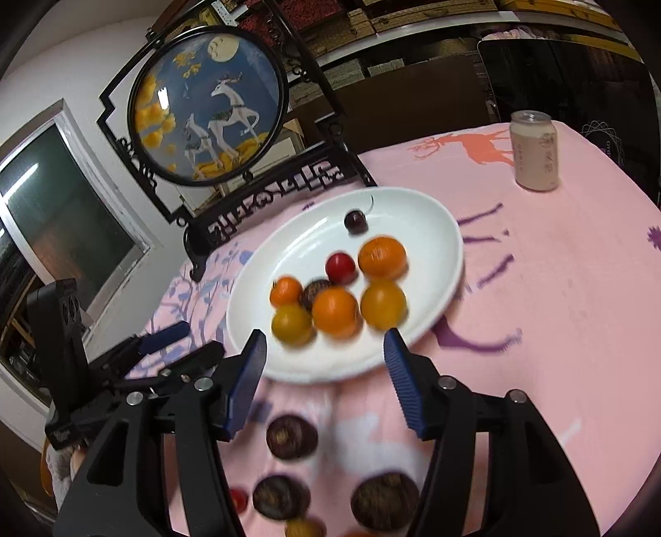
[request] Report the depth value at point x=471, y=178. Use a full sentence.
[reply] The depth of point x=471, y=178 is 29.4 cm.
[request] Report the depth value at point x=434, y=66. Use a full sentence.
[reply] The depth of point x=434, y=66 is 66.2 cm.
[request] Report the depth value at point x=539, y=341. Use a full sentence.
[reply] The depth of point x=539, y=341 is 12.9 cm.
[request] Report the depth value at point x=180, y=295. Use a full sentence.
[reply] The depth of point x=180, y=295 is 45.9 cm.
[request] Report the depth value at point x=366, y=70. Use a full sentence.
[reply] The depth of point x=366, y=70 is 83.1 cm.
